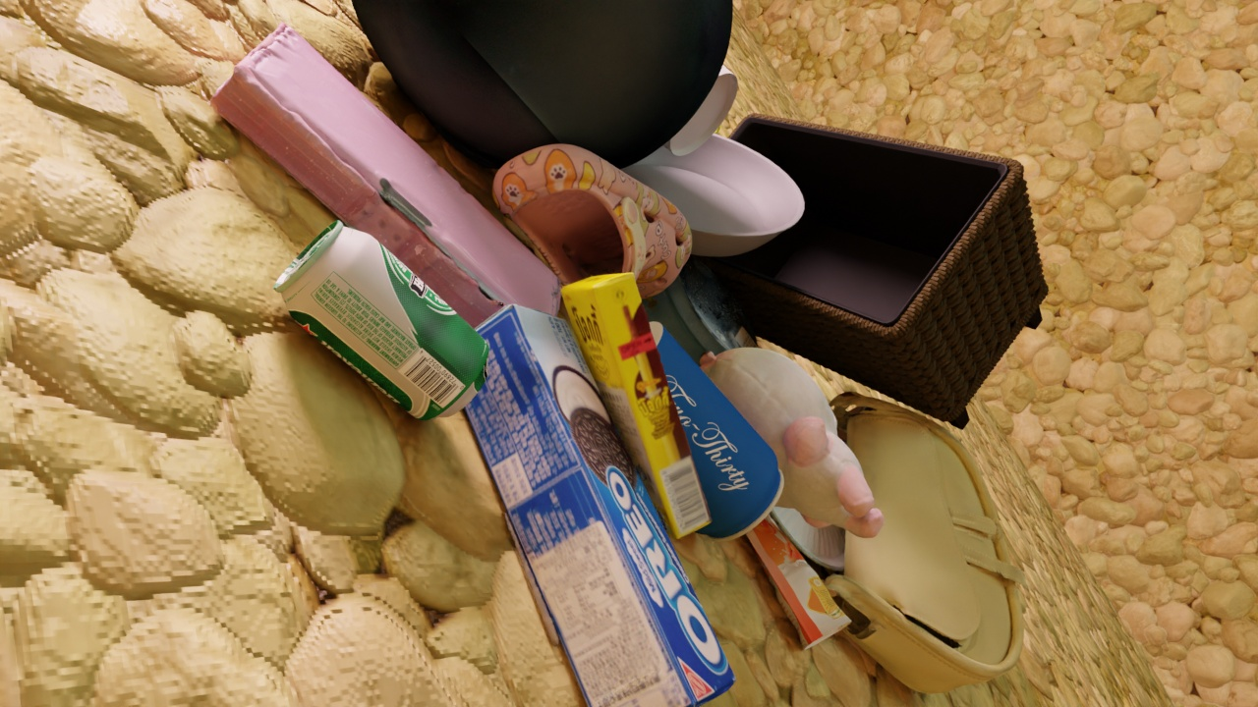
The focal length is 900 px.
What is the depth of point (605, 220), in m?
0.593
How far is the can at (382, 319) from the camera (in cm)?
43.3
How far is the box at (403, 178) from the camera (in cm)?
53.4
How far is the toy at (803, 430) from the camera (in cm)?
67.8
